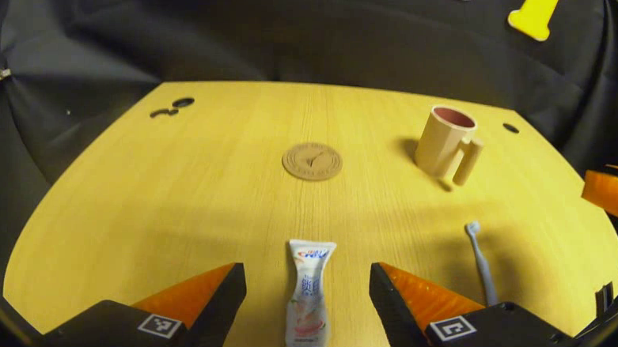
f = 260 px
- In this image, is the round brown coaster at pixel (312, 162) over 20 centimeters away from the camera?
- Yes
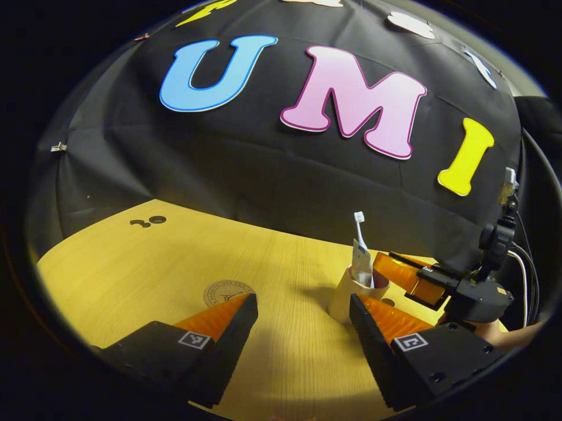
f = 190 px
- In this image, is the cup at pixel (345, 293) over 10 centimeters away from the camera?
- Yes
